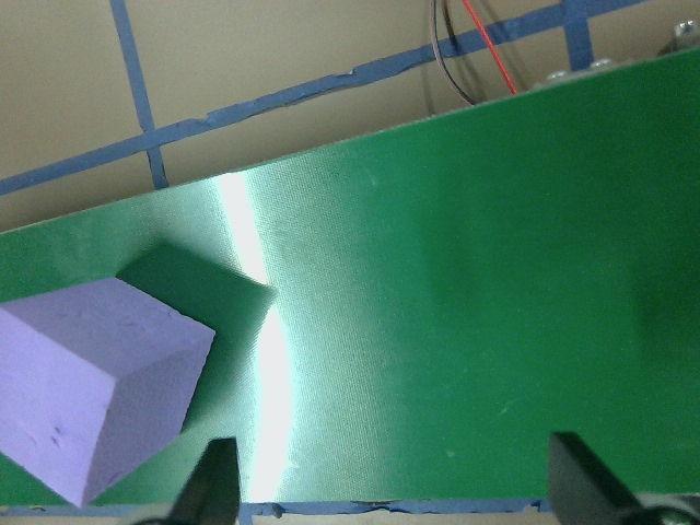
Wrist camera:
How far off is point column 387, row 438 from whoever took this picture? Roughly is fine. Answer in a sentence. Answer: The scene depth at point column 387, row 438 is 208 millimetres.
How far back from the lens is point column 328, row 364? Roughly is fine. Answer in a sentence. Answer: The camera sees point column 328, row 364 at a depth of 213 millimetres.
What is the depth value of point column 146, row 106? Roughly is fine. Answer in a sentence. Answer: Seen from the camera, point column 146, row 106 lies at a depth of 300 millimetres.
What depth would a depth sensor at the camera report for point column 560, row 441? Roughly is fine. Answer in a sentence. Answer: From where the picture was taken, point column 560, row 441 is about 138 millimetres away.
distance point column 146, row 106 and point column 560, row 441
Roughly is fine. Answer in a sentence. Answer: The vector from point column 146, row 106 to point column 560, row 441 has a length of 280 millimetres.
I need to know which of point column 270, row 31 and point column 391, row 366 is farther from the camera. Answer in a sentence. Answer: Of point column 270, row 31 and point column 391, row 366, the one with the larger depth is point column 270, row 31.
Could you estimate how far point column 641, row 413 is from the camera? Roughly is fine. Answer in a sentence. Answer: The range from the camera to point column 641, row 413 is 179 millimetres.
